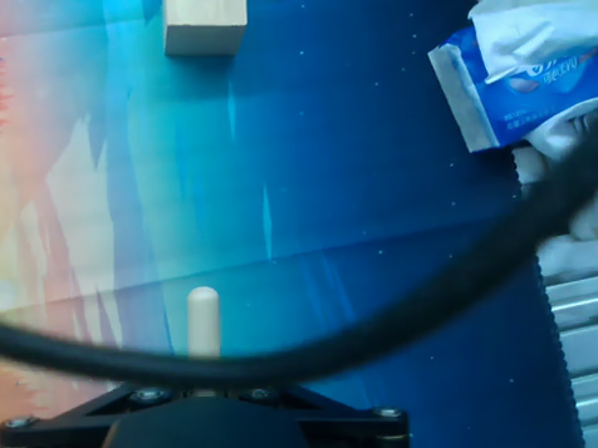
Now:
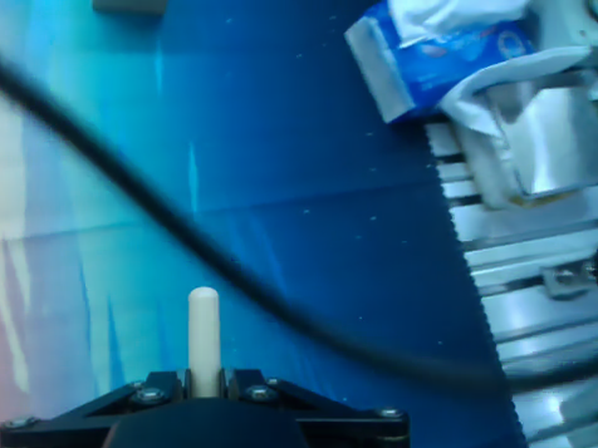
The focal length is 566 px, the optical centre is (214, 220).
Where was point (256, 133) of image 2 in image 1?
[330, 173]
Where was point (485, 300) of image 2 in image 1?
[565, 337]
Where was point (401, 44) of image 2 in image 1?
[487, 79]
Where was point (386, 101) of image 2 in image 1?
[470, 132]
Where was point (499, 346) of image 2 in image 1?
[573, 382]
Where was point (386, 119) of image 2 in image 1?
[470, 149]
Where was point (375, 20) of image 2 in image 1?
[458, 51]
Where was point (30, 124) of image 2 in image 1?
[114, 181]
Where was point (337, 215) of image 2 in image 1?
[411, 254]
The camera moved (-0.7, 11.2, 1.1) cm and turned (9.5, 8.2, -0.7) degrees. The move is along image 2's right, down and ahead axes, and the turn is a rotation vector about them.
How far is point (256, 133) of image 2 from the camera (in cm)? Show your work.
Match in image 1: (330, 173)
Lens distortion: small
Corrected for the turn = (330, 173) rotated by (-9.5, -8.2, 0.7) degrees = (247, 268)
Disparity in y = 268 - 133 = 135 px
Pixels from centre = 268 - 220 = 48 px
Depth = (focal length × move down - pixels from centre × move ahead) / disparity = (566 × 11.2 - 48 × 1.1) / 135 = (6339.2 - 52.8) / 135 = 6286.4 / 135 = 46.6 cm
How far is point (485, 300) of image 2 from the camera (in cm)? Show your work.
Match in image 1: (565, 337)
Lens distortion: small
Corrected for the turn = (565, 337) rotated by (-9.5, -8.2, 0.7) degrees = (473, 430)
Disparity in y = 430 - 300 = 130 px
Pixels from centre = 430 - 220 = 210 px
Depth = (focal length × move down - pixels from centre × move ahead) / disparity = (566 × 11.2 - 210 × 1.1) / 130 = (6339.2 - 231) / 130 = 6108.2 / 130 = 47.0 cm
